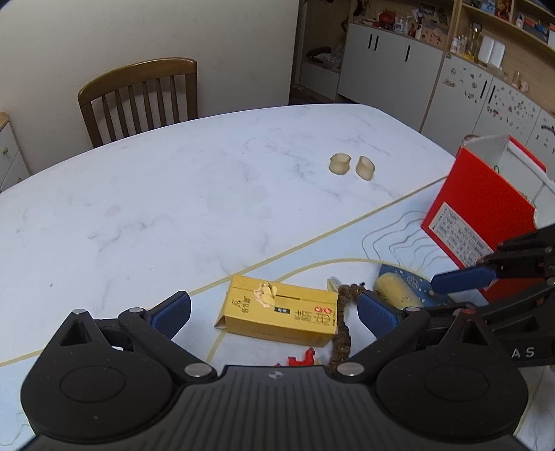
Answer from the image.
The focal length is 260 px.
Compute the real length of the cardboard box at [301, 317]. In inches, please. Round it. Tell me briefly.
3 inches, roughly.

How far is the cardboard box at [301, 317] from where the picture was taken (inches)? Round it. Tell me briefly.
Around 6 inches.

